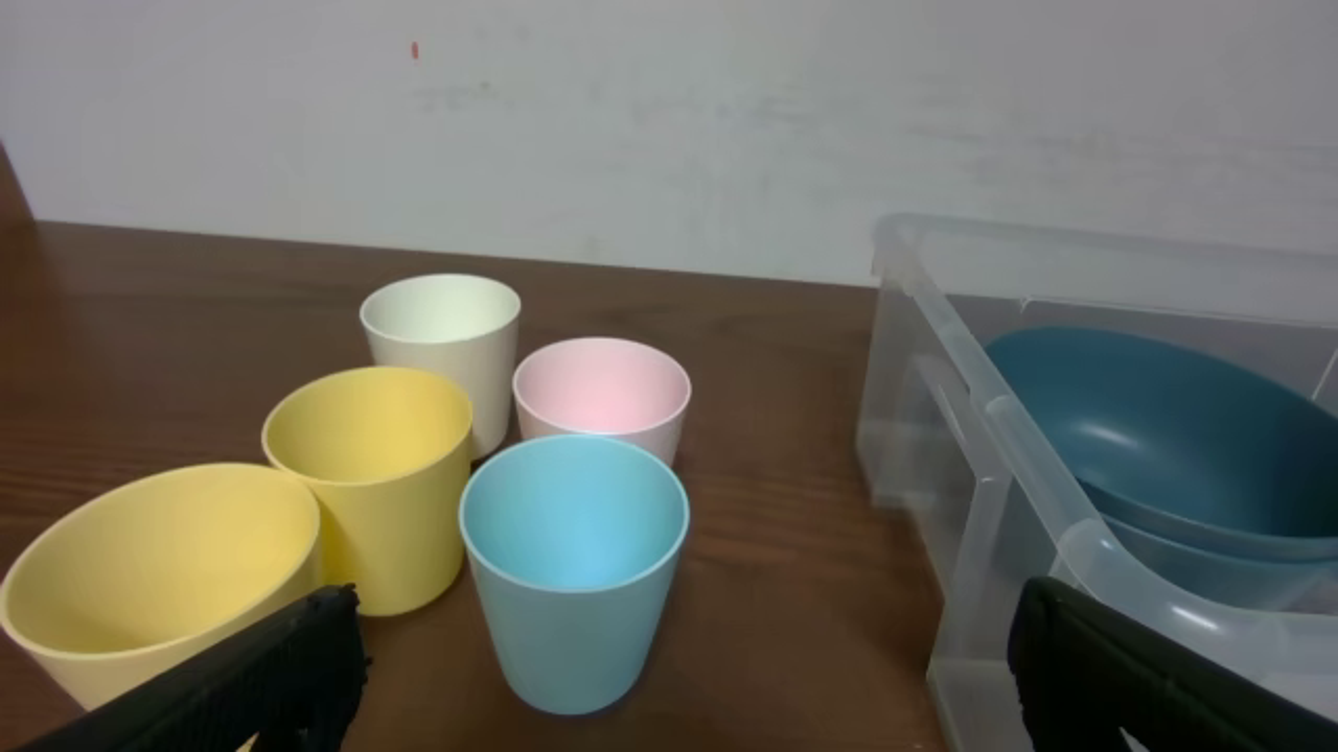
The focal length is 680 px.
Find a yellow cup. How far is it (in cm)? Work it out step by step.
Location: (364, 435)
Endpoints: (340, 372), (447, 585)
Apparent span = sqrt((447 - 340)^2 + (585 - 372)^2) = 238 px
Physical span ≈ 10.6 cm
Distance from the camera = focal length * physical span / apparent span = 680 * 10.6 / 238 = 30.3 cm
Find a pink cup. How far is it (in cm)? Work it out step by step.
Location: (596, 385)
Endpoints: (515, 378), (684, 408)
Apparent span = sqrt((684 - 515)^2 + (408 - 378)^2) = 172 px
Physical span ≈ 8.5 cm
Distance from the camera = focal length * physical span / apparent span = 680 * 8.5 / 172 = 33.6 cm
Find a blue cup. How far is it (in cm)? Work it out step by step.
Location: (573, 504)
Endpoints: (519, 696), (598, 436)
Apparent span = sqrt((598 - 519)^2 + (696 - 436)^2) = 272 px
Physical span ≈ 10.1 cm
Distance from the camera = focal length * physical span / apparent span = 680 * 10.1 / 272 = 25.2 cm
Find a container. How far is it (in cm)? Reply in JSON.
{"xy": [987, 280], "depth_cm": 36.8}
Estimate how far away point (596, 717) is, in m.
0.254
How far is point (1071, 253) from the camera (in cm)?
36.0
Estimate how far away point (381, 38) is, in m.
0.512
